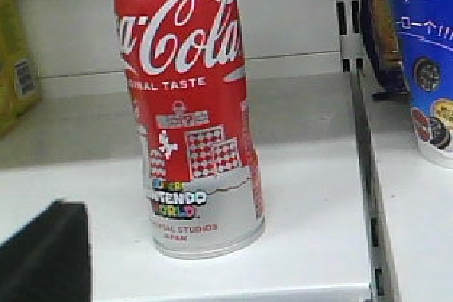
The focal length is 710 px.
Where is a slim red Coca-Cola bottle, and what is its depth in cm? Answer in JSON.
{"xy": [177, 16], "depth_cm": 28.3}
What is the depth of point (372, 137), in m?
0.432
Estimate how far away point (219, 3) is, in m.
0.291
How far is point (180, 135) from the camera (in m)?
0.295
